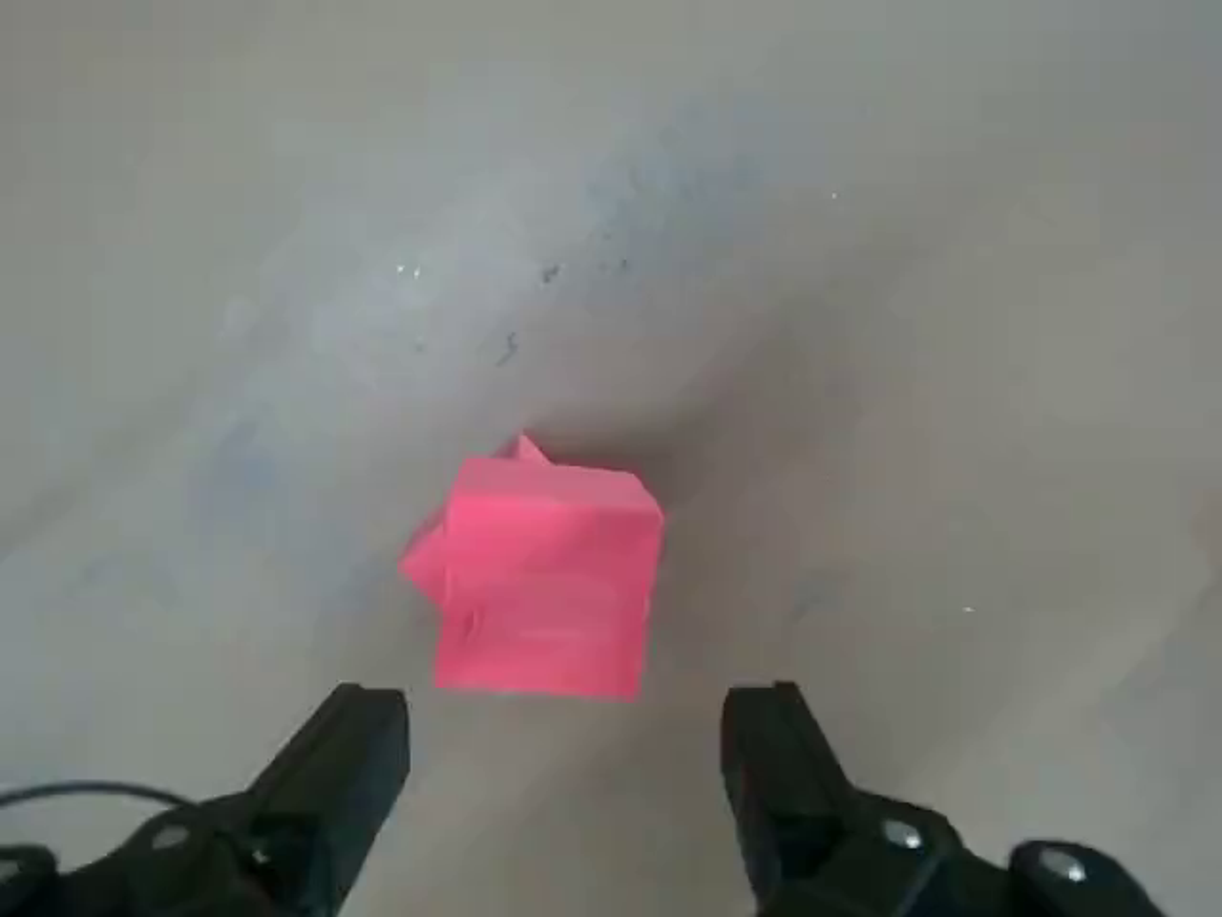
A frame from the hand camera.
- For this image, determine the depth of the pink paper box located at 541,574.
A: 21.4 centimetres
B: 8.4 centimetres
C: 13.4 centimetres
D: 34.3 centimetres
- A
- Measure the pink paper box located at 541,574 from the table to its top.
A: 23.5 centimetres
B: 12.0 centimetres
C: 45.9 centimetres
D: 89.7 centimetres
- B
